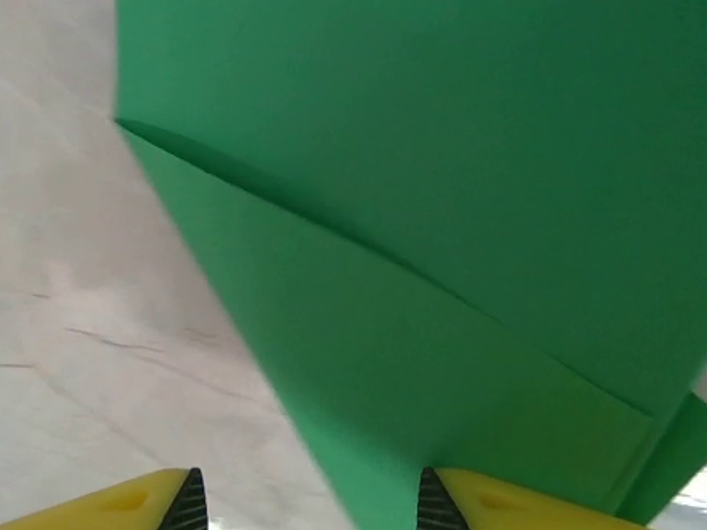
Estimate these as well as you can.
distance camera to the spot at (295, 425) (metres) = 0.11
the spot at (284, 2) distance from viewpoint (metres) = 0.09
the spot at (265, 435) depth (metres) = 0.12
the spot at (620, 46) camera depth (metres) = 0.08
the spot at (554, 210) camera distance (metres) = 0.09
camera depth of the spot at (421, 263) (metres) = 0.10
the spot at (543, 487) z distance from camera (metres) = 0.10
